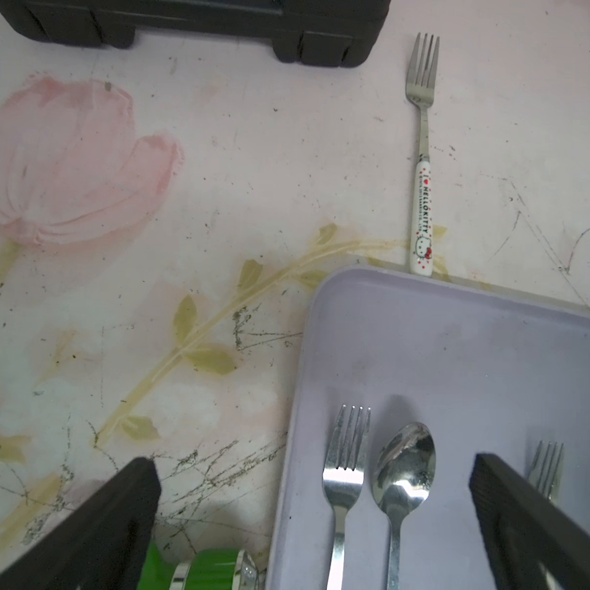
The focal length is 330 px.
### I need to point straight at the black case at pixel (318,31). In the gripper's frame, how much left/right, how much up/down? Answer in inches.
0.1 inches right and 5.1 inches up

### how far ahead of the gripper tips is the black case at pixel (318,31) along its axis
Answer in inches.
7.8 inches

